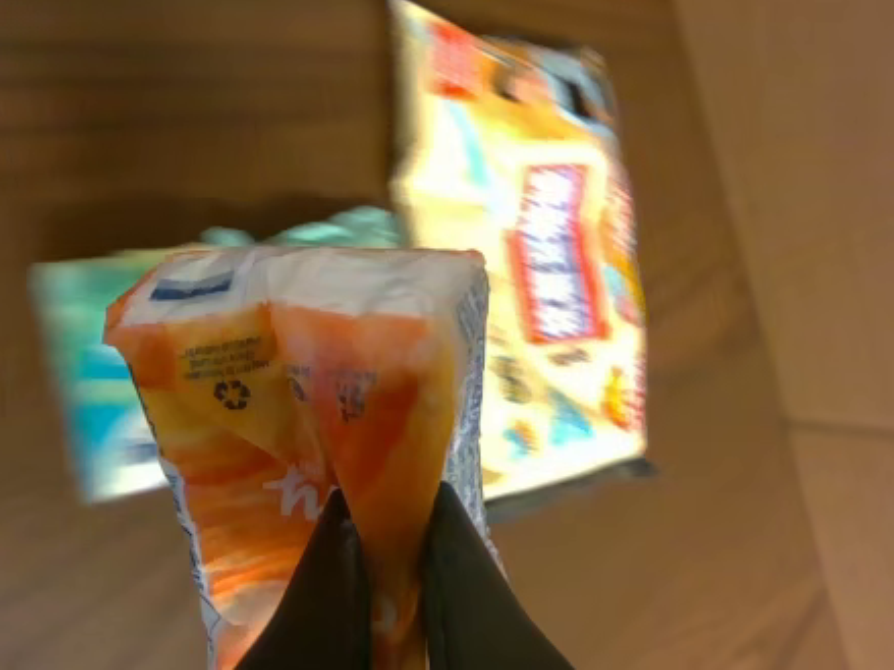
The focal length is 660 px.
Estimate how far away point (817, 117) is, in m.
0.38
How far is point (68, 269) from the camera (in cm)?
20.3
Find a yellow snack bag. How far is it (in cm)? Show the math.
Location: (510, 180)
Opposite edges: (478, 37), (571, 477)
Size in the image = sqrt((571 - 478)^2 + (477 - 37)^2) = 450 px
Actual size: about 18.8 cm
Distance from the camera = focal length * actual size / size in the image = 660 * 18.8 / 450 = 27.6 cm
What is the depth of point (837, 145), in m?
0.38
